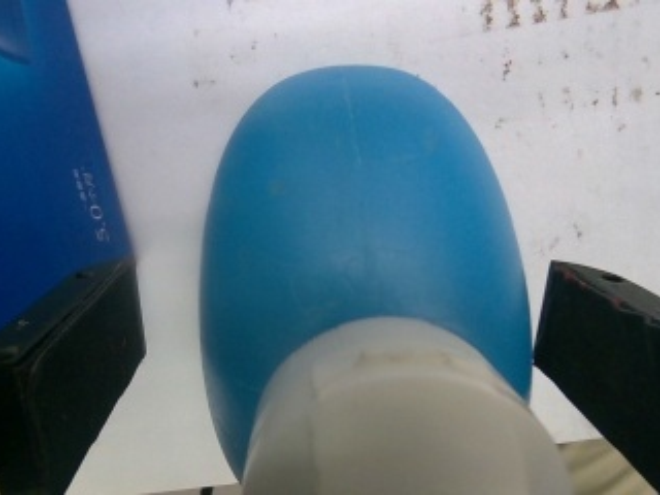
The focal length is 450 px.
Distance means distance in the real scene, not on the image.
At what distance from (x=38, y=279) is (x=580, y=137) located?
0.260 metres

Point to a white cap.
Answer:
[401, 413]

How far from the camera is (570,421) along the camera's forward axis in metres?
0.275

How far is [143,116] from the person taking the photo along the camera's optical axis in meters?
0.224

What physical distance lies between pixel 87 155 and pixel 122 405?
0.487ft

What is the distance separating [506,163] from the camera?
0.242 m

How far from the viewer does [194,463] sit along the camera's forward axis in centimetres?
26.9

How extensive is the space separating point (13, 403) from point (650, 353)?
3.74 inches

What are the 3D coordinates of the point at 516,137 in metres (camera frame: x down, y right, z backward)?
(-0.057, 0.096, -0.239)

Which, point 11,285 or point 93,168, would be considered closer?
point 11,285

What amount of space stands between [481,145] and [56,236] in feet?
0.669

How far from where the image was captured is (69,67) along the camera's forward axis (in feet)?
0.651

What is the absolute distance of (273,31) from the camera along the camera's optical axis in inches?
8.69

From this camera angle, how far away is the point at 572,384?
94 mm

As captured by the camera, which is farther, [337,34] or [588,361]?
[337,34]

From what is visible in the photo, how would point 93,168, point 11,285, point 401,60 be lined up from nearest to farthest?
1. point 11,285
2. point 93,168
3. point 401,60

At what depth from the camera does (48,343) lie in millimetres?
62

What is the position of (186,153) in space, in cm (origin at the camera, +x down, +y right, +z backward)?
(-4.9, -7.5, -23.0)
